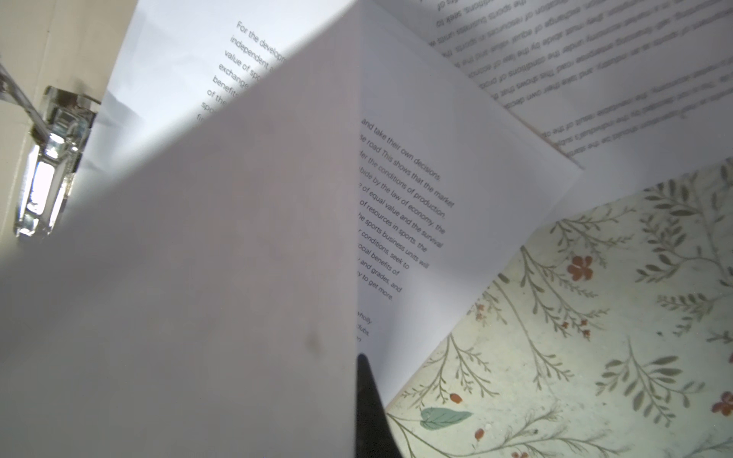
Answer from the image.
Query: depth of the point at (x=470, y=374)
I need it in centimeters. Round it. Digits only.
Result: 16
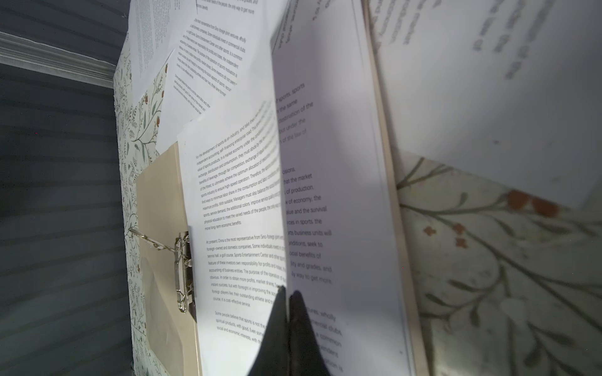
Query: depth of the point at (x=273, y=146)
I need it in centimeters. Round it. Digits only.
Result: 15
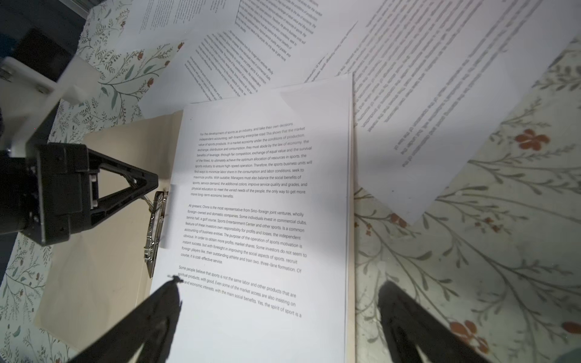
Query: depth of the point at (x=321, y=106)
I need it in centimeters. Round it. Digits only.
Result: 20
